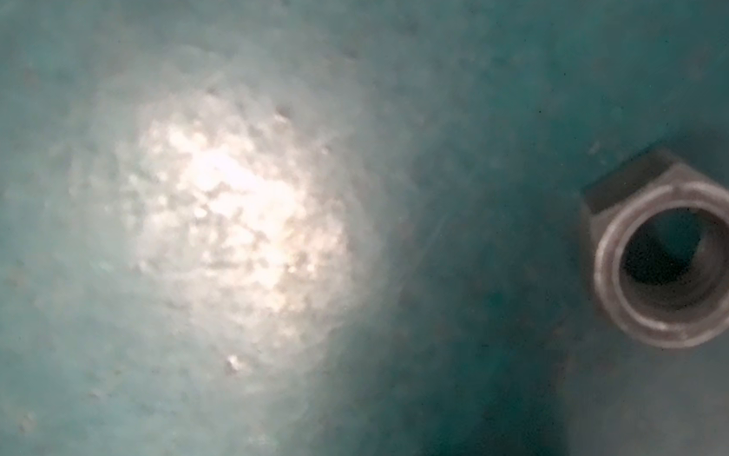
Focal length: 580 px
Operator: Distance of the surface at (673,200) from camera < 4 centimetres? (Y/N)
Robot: N
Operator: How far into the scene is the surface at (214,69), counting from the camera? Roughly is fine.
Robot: 8 centimetres.
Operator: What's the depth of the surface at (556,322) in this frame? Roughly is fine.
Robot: 8 centimetres from the camera.
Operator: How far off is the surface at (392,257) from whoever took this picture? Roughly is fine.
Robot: 8 centimetres.
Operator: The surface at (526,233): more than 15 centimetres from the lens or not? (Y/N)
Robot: N
